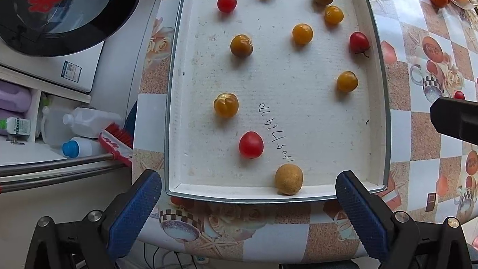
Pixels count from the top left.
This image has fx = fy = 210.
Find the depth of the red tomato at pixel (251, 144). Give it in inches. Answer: 7.2 inches
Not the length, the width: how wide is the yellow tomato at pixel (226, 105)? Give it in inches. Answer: 0.9 inches
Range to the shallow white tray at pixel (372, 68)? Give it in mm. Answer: 197 millimeters
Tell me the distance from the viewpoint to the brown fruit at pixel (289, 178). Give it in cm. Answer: 17.1 centimeters
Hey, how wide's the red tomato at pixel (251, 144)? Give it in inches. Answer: 0.9 inches
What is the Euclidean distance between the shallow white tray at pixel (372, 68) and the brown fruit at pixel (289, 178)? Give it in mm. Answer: 146 millimeters
